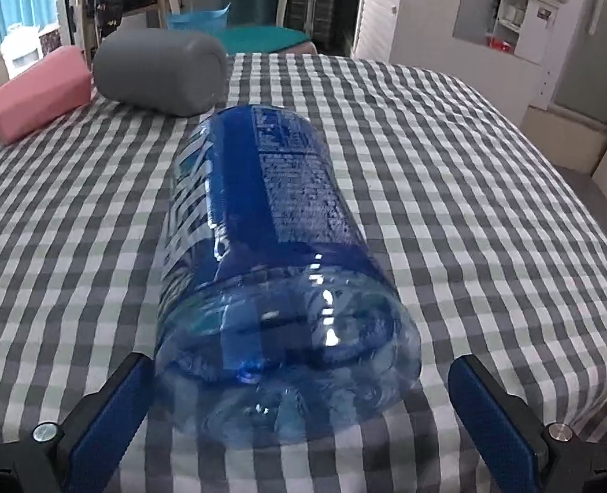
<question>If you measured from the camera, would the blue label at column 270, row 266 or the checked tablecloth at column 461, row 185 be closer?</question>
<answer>The blue label.</answer>
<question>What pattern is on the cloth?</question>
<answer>black and white checks</answer>
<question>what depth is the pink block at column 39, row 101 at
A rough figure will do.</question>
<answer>0.23 metres.</answer>
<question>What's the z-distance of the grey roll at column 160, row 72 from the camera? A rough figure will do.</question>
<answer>0.23 metres.</answer>
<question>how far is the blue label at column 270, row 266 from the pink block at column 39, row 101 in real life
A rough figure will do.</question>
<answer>0.30 metres.</answer>
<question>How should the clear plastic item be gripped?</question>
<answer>gently, so it isn't crushed</answer>
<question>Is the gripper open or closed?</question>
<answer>open</answer>
